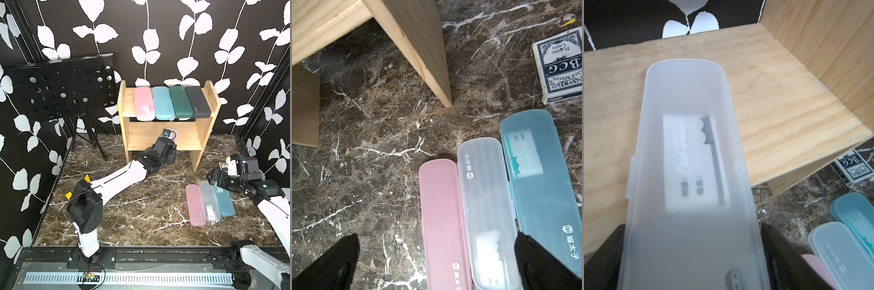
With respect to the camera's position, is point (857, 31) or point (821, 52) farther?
point (821, 52)

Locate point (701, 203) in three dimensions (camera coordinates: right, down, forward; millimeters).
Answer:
(-18, 33, 98)

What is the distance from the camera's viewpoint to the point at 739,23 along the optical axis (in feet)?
1.282

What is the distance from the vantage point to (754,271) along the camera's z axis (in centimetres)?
8.6

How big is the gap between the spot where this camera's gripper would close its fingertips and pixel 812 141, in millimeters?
119

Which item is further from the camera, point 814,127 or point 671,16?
point 671,16

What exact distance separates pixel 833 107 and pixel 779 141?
7.7 centimetres

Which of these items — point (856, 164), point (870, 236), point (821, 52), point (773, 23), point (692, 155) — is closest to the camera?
point (692, 155)

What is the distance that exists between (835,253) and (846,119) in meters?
0.238

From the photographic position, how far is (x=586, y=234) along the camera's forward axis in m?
0.087

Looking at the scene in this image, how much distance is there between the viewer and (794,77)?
198 mm

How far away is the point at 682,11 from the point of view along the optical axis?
0.311 metres

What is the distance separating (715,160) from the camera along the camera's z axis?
0.385 feet

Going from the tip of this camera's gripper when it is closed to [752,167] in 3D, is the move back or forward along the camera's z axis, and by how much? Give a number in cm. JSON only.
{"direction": "forward", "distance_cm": 3.8}

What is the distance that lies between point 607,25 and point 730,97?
30.1cm

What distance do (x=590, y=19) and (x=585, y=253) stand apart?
1.153 feet

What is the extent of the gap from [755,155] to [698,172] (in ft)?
0.166

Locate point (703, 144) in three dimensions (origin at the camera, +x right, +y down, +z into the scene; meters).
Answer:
(-0.020, 0.000, 0.123)

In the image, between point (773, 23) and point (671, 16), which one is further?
point (671, 16)

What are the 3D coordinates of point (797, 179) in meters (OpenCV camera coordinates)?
(0.103, 0.050, 0.281)

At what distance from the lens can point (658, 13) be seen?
292mm

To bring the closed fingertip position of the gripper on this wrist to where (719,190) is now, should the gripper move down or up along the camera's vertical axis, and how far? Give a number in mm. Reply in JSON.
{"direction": "up", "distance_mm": 21}

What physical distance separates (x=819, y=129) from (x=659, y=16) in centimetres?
33.8

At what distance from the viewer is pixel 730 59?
0.647 ft

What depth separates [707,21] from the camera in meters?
0.350

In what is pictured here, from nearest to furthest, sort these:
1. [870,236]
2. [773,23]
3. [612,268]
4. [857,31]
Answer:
[612,268], [857,31], [773,23], [870,236]

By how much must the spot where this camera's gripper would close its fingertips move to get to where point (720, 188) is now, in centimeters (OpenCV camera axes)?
(1.2, -2.2, 1.0)
